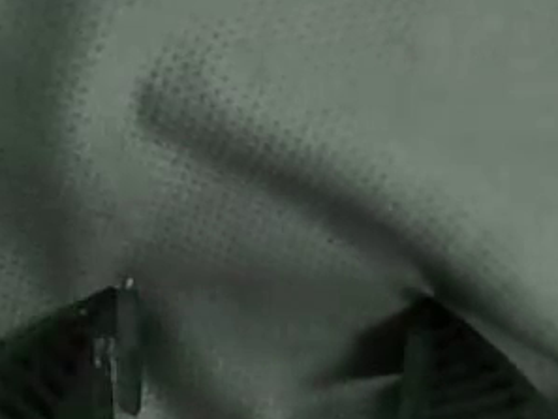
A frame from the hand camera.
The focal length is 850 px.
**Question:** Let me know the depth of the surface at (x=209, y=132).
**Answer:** 0.109 m

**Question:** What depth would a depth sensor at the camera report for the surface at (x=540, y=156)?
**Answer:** 0.123 m

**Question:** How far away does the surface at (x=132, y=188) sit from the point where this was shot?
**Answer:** 0.111 m

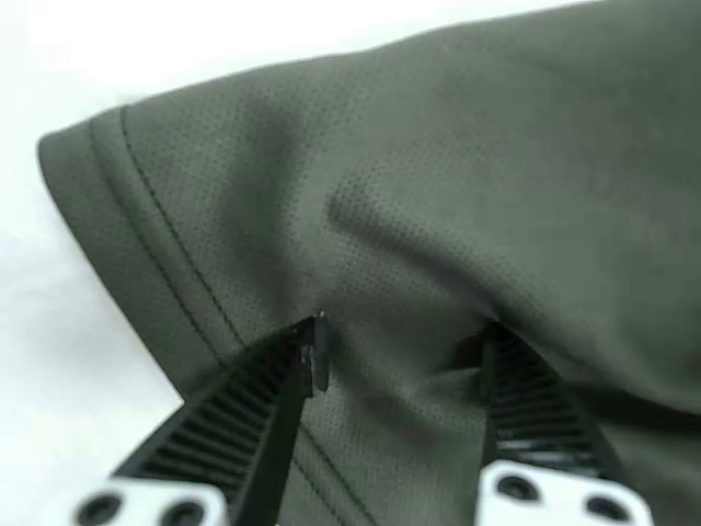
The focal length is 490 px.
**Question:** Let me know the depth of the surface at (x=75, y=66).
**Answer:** 0.107 m

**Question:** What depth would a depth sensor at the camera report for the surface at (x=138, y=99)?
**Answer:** 0.109 m

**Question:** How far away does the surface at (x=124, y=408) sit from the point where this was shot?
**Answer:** 0.136 m

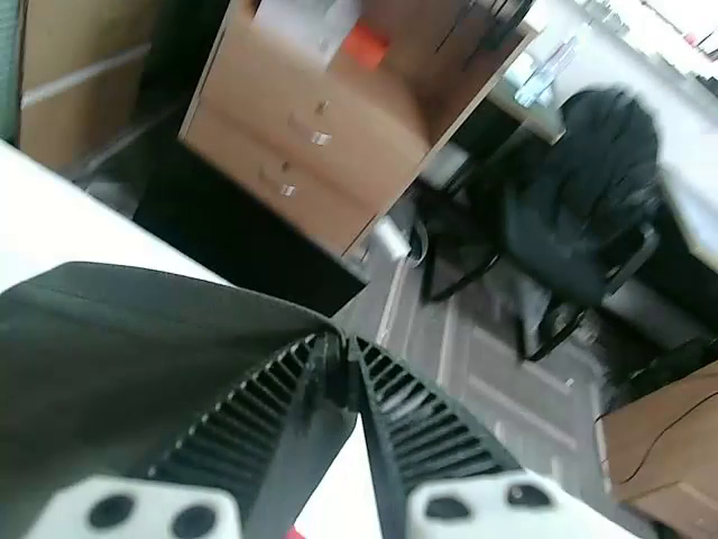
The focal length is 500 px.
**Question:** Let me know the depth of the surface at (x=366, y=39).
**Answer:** 1.592 m

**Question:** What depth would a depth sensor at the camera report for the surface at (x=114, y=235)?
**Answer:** 0.441 m

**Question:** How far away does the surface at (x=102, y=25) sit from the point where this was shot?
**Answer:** 1.323 m

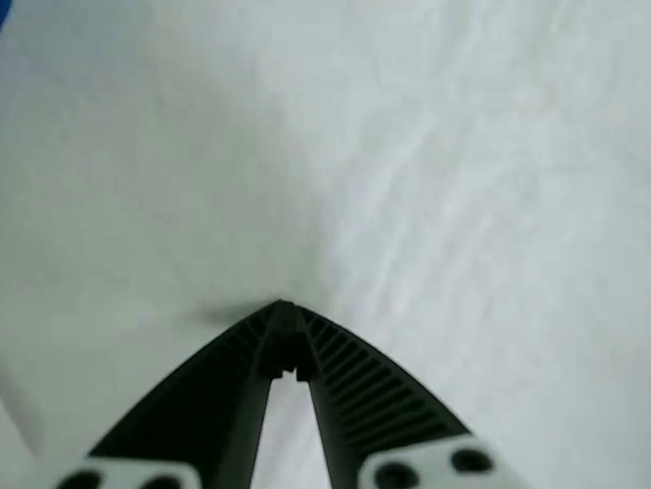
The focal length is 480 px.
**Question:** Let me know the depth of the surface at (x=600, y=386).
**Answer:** 0.129 m

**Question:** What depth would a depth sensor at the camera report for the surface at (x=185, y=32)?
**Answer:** 0.111 m

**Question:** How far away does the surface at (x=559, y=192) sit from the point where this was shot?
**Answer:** 0.118 m

